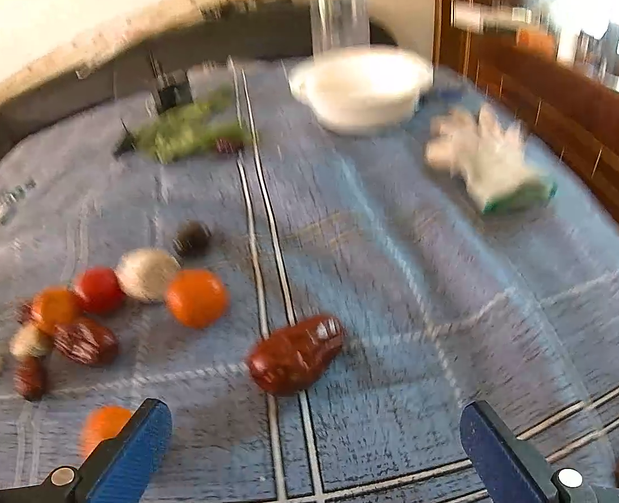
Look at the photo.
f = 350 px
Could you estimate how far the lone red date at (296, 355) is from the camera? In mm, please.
140 mm
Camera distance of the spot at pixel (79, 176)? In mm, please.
360 mm
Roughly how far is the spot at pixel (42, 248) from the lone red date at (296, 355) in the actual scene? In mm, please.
266 mm
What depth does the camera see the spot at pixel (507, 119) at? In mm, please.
366 mm
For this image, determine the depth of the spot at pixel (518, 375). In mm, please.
135 mm
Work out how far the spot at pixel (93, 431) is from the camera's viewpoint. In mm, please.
115 mm
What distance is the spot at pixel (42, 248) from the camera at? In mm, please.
249 mm
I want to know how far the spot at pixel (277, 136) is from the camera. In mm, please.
343 mm
